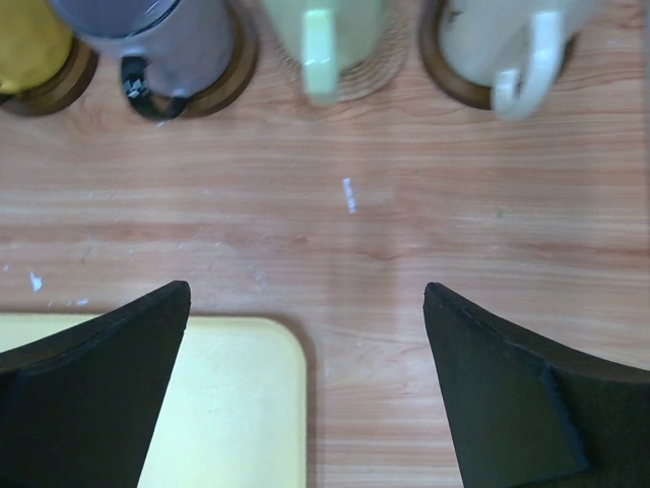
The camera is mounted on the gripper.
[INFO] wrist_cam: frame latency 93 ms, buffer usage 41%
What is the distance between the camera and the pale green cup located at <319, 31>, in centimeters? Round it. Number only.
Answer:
19
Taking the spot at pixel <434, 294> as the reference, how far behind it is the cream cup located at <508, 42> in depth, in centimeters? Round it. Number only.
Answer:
9
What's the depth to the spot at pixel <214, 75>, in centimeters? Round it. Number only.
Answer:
28
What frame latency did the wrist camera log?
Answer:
93 ms
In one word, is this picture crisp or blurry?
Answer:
Blurry
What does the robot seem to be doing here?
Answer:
It seems to be getting ready to handle the mugs set out on coasters, though its gripper is still empty.
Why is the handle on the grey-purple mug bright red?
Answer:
It isn't red; the grey-purple mug's handle is black.
